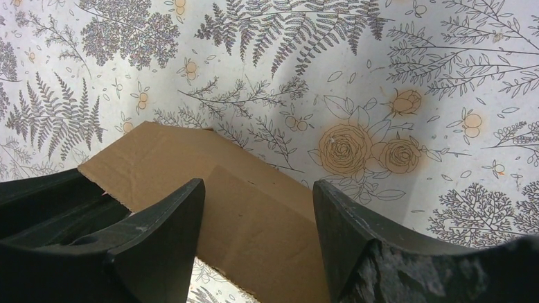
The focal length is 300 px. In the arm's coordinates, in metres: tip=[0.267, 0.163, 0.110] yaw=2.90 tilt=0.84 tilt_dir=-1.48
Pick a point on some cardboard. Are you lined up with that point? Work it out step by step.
Cardboard: at (258, 244)
Where the gripper would land if lowered straight down: (303, 158)
Gap right in the picture ~ 0.002 m
Gap up in the picture ~ -0.028 m
Picture right, in the arm's axes = (cos(yaw), sin(yaw)) = (cos(2.90), sin(2.90)) = (-0.971, 0.239)
Picture up, in the arm's axes = (-sin(yaw), cos(yaw)) = (-0.239, -0.971)
Move = gap right * picture right + gap up * picture up = 0.002 * (-0.971, 0.239) + (-0.028) * (-0.239, -0.971) = (0.005, 0.028) m
New position = tip + move = (0.267, 0.163) + (0.005, 0.028) = (0.272, 0.191) m
Length of the move = sqrt(0.005**2 + 0.028**2) = 0.028 m
Lined up (within 0.02 m)? 0.028 >= 0.02, so no
